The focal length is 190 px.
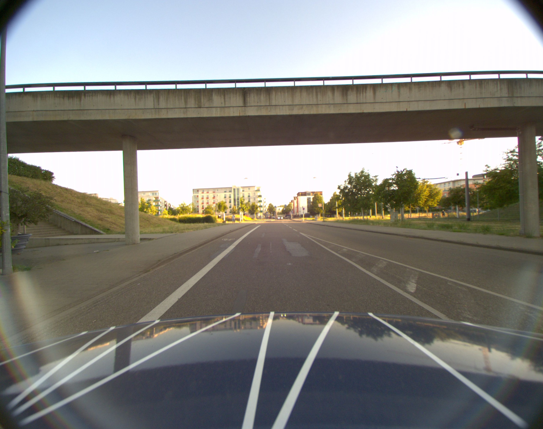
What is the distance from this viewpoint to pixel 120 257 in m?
7.34

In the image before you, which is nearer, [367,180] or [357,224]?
[357,224]

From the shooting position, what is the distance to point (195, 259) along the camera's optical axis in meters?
7.20

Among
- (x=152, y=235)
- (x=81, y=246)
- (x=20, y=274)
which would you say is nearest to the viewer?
(x=20, y=274)

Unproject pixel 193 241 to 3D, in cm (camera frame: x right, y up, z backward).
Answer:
(-460, -146, -1102)

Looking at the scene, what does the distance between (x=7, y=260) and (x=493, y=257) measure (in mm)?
14783

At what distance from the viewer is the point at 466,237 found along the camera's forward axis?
1097cm

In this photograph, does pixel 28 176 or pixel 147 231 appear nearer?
pixel 147 231

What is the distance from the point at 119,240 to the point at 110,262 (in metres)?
6.15

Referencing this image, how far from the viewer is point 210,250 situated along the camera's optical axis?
353 inches

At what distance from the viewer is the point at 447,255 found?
7.37 meters

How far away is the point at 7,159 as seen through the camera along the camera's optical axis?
17.1 meters

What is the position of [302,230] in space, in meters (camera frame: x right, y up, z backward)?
(3.00, -1.38, -19.18)

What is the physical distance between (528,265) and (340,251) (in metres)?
5.41

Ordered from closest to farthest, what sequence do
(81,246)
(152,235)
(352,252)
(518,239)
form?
1. (352,252)
2. (518,239)
3. (81,246)
4. (152,235)

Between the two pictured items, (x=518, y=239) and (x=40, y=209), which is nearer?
(x=40, y=209)

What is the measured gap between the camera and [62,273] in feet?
17.9

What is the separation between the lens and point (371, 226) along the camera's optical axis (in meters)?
20.2

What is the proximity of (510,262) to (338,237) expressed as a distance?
7.57m

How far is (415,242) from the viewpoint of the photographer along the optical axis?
1066 cm

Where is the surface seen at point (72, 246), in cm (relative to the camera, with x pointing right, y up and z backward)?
(-1182, -175, -1125)

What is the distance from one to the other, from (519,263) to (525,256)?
169 centimetres

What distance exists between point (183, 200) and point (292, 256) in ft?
236
